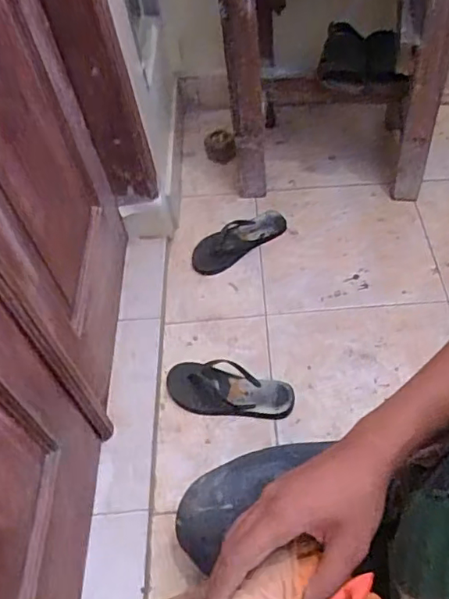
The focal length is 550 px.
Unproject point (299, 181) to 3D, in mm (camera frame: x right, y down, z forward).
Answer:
(198, -304, 1414)

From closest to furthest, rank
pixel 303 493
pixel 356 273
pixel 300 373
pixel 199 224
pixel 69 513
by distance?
pixel 303 493 → pixel 69 513 → pixel 300 373 → pixel 356 273 → pixel 199 224

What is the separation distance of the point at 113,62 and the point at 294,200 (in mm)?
532

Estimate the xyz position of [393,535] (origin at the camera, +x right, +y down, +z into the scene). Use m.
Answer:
(0.138, 0.193, 0.427)

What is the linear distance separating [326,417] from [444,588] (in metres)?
0.672

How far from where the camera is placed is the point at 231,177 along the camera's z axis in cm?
147.2

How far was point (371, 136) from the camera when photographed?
1.522m

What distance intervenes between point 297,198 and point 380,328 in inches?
16.90

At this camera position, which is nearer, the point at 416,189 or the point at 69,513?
the point at 69,513

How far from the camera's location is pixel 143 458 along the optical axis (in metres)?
1.002

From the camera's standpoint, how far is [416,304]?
1.138m

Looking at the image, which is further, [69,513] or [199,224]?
[199,224]

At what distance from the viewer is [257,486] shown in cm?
70.9

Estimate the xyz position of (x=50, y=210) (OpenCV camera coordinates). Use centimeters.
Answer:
(-28.4, -14.7, 96.3)

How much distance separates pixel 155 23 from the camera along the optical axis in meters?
1.445

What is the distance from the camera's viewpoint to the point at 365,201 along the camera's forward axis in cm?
136.0

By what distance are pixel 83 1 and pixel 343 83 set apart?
581 millimetres

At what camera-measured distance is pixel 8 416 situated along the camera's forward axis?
711mm

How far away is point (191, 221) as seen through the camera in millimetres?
1369

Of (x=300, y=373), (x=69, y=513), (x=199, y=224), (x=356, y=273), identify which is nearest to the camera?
(x=69, y=513)

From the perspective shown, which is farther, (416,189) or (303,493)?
(416,189)

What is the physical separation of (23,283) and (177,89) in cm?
103.3

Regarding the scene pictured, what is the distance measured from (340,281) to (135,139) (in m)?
0.521
